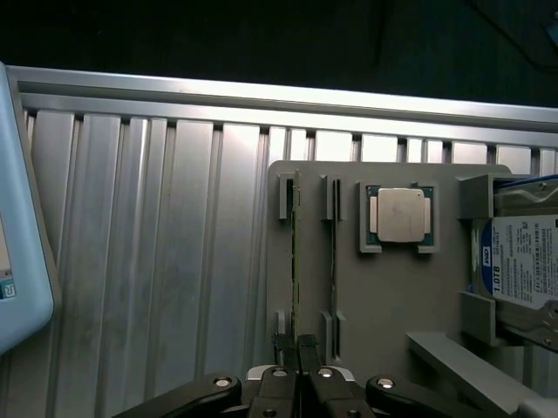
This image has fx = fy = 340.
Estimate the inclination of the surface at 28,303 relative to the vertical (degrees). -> 88
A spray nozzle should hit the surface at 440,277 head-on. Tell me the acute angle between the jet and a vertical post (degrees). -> 1
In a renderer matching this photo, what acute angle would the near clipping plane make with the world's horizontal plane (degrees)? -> 4
